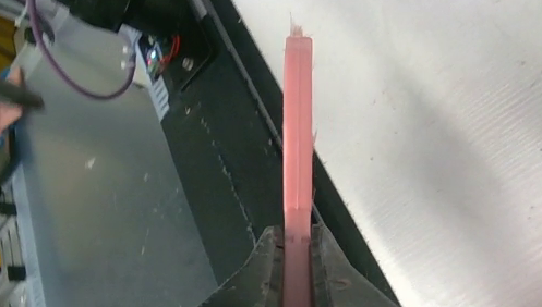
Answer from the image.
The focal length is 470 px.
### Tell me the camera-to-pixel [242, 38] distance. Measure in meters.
Around 0.524 meters.

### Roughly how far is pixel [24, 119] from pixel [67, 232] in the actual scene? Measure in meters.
My estimate is 0.286 meters.

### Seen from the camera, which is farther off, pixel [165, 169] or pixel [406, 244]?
Pixel [165, 169] is deeper.

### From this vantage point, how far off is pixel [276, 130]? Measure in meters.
About 0.472 meters.

